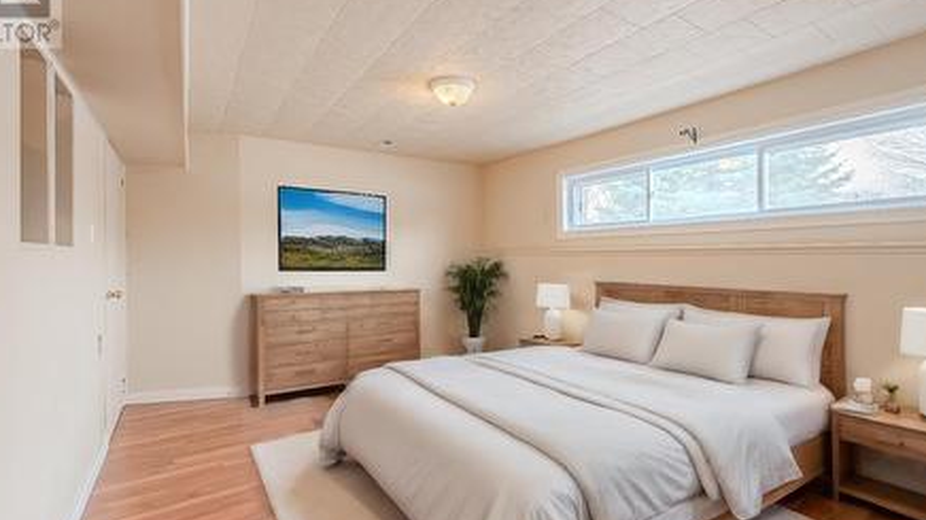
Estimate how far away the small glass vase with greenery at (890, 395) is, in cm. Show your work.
Endpoints: (890, 382), (891, 413)
Actual span ≈ 16.4 cm
Apparent span = sqrt((891 - 890)^2 + (413 - 382)^2) = 31 px
Focal length ≈ 470 px
Distance = focal length * actual span / apparent span = 470 * 16.4 / 31 = 248.6 cm
